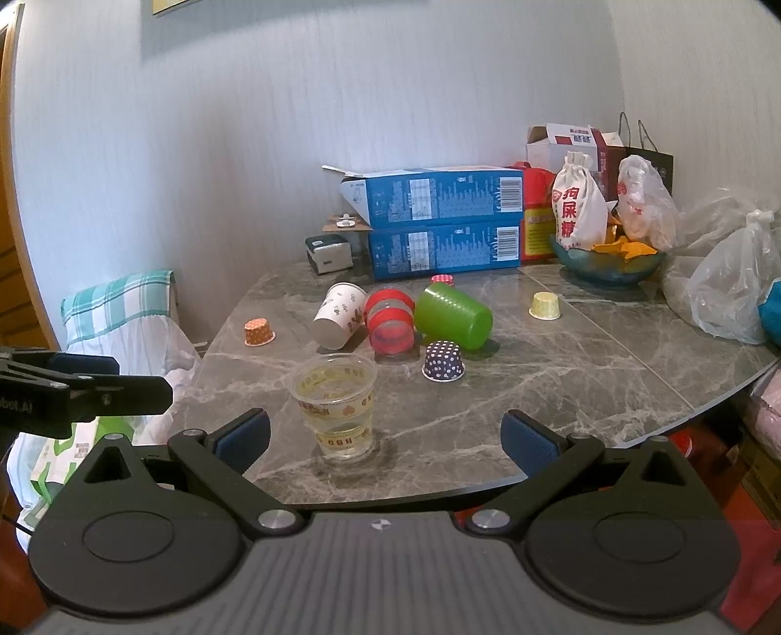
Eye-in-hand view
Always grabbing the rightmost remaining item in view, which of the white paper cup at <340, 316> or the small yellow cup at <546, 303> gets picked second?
the white paper cup
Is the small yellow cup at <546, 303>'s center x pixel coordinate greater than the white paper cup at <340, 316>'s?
yes
